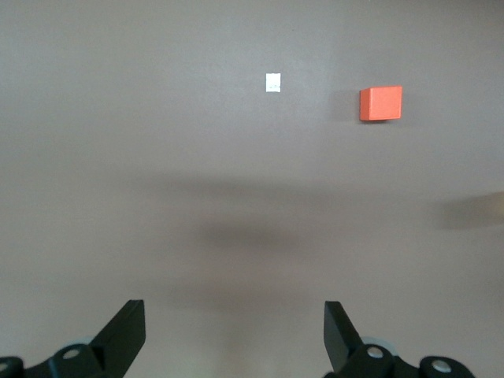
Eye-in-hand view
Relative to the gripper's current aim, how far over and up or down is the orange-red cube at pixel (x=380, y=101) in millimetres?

204mm right, 174mm up.

